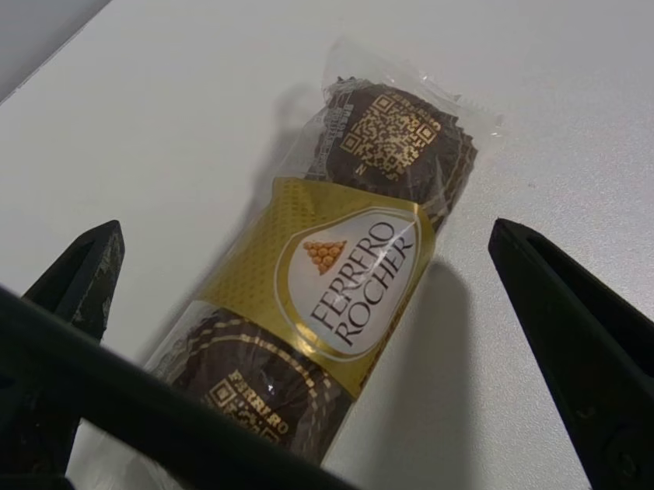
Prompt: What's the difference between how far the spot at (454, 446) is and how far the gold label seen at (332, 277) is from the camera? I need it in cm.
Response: 2.7

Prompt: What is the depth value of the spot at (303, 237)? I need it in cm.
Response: 11.4

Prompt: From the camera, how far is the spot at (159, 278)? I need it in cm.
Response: 14.4

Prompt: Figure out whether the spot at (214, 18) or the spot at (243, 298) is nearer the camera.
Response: spot at (243, 298)

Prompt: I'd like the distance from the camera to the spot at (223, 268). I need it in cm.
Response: 12.0

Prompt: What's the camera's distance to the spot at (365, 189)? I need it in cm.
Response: 12.2

